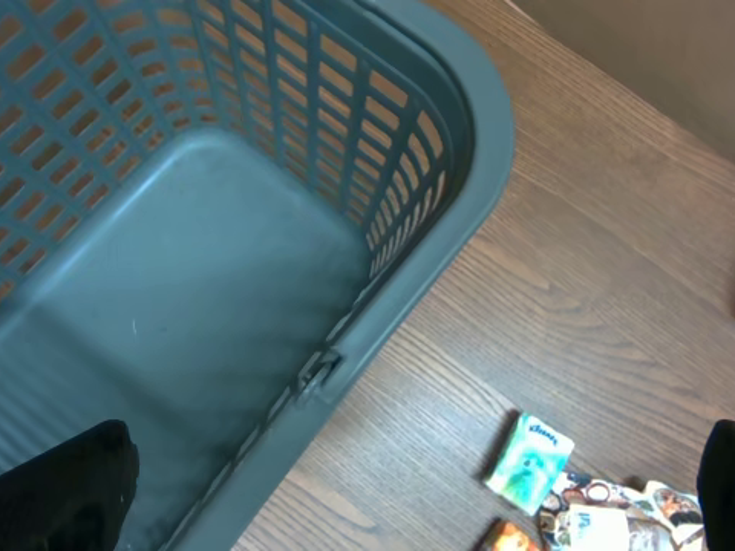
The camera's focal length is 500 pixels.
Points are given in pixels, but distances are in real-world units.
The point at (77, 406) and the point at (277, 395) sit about 0.166 m from each other.
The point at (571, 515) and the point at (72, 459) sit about 0.456 m from each other.
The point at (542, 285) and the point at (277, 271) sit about 0.264 m from each other.
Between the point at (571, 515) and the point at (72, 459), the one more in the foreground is the point at (72, 459).
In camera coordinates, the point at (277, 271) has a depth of 0.459 m.
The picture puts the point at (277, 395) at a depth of 0.432 m.
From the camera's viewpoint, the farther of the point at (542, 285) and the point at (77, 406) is the point at (542, 285).
